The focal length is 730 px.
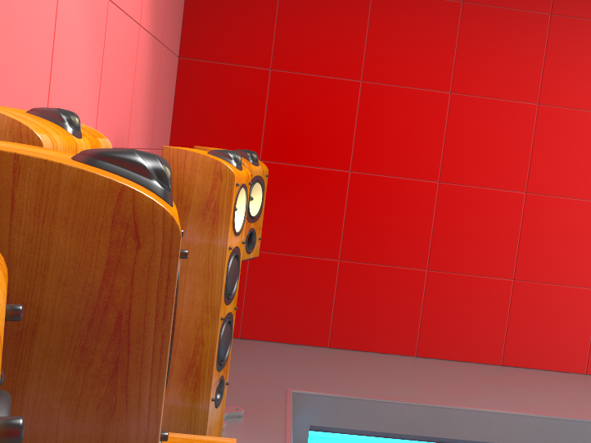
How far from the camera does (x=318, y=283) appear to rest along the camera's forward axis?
4065mm

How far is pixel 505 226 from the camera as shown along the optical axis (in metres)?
4.04

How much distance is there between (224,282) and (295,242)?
1869 millimetres

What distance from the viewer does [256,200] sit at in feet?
9.26

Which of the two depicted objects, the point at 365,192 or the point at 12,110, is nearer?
the point at 12,110

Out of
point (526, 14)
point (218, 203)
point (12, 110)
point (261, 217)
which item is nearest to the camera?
point (12, 110)

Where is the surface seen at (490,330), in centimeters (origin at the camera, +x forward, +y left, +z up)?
(410, -111, -62)

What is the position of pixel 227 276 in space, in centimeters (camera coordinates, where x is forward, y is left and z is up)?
(220, 20, -16)

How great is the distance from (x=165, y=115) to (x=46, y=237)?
3.15m

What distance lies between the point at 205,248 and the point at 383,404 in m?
1.52

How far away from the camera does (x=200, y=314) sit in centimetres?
219

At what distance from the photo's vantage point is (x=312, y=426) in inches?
139

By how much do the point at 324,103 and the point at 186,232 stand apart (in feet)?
6.48

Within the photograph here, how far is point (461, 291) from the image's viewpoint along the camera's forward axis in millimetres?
4073

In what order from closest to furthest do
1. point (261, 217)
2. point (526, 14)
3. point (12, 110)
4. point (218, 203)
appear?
point (12, 110)
point (218, 203)
point (261, 217)
point (526, 14)

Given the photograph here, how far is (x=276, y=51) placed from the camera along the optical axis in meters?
3.94

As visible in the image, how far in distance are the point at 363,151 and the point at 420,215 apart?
48 centimetres

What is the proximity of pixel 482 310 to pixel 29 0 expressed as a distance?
10.0 ft

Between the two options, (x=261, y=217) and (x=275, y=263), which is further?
(x=275, y=263)

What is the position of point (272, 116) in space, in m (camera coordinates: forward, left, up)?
(3.98, 0.13, 0.57)

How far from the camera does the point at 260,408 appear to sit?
120 inches

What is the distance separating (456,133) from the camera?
13.1 ft

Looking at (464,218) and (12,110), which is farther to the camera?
(464,218)
